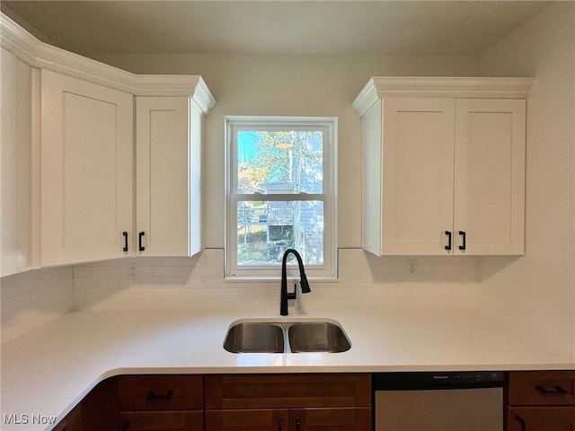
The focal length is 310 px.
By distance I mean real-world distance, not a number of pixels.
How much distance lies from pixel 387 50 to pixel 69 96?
5.97 feet

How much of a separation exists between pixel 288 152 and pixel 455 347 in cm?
149

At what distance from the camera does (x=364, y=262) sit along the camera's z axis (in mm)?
2045

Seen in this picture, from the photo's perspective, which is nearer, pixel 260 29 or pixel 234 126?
pixel 260 29

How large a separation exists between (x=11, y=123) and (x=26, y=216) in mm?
382

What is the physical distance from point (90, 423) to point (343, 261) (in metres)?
1.50

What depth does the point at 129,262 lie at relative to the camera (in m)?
1.99

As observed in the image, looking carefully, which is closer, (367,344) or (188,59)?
(367,344)

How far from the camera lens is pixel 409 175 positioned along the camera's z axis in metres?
1.69

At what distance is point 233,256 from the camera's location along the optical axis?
6.97 ft

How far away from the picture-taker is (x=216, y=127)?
202 cm

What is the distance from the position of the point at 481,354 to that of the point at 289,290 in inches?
42.4

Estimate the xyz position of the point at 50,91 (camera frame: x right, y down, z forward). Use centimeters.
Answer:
(-106, -55, 138)

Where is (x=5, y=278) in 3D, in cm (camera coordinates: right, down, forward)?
(-135, 30, 148)

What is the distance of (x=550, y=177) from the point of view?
1.54m

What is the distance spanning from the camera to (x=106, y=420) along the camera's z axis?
130 centimetres

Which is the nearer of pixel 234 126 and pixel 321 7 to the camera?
pixel 321 7

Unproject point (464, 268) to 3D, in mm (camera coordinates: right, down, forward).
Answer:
(1167, 353, 2043)

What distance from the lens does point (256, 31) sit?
1.76 meters

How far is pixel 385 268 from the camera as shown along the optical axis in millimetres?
2043

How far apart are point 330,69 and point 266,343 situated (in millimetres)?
1800

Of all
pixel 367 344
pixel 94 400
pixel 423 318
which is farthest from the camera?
pixel 423 318

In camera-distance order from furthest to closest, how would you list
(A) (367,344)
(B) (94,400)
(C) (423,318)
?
(C) (423,318)
(A) (367,344)
(B) (94,400)
